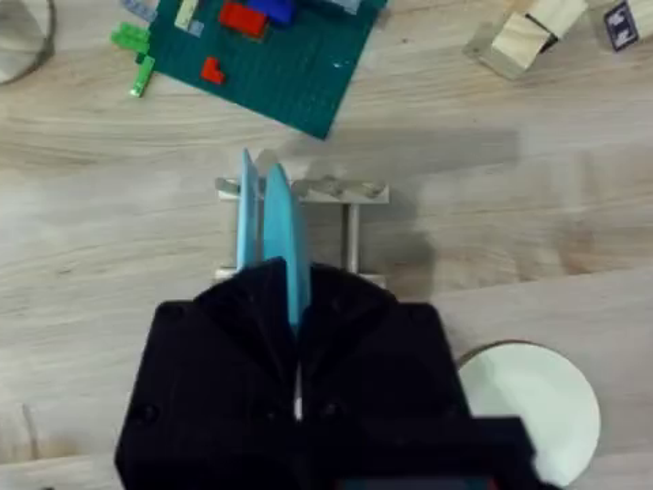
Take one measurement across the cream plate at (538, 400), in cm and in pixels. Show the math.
True span: about 10.8 cm
Edge pixels: (483, 351), (592, 454)
Apparent span = sqrt((592 - 483)^2 + (454 - 351)^2) = 150 px
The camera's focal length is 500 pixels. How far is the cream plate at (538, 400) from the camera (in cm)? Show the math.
Distance = focal length * true span / apparent span = 500 * 10.8 / 150 = 36.0 cm
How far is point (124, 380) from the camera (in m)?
0.393
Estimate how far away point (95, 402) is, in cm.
39.4
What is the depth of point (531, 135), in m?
0.372
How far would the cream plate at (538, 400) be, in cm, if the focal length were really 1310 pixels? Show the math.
Distance = focal length * true span / apparent span = 1310 * 10.8 / 150 = 94.3 cm
